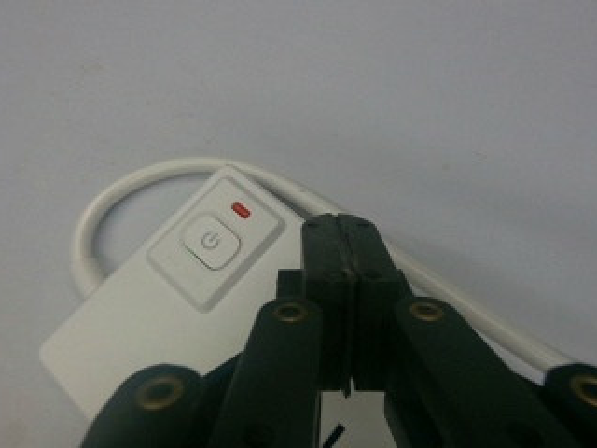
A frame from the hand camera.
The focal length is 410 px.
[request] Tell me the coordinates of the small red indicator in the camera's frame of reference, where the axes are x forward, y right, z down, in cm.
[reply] [13.2, -2.0, -0.5]
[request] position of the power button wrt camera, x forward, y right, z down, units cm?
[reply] [12.8, -2.8, 0.5]
